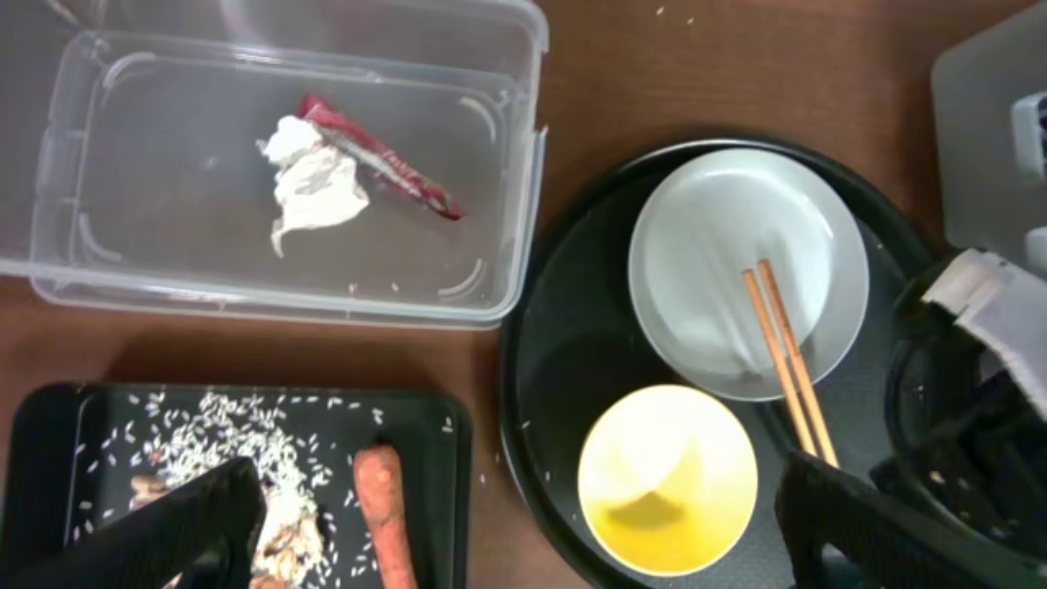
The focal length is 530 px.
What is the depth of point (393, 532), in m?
0.341
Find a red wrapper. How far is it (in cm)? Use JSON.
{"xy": [347, 136], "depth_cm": 35.3}
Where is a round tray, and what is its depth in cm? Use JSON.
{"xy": [579, 359], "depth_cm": 39.0}
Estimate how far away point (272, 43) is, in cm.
37.3
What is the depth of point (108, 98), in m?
0.367
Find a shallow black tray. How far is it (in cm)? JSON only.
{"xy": [71, 414], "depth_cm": 33.9}
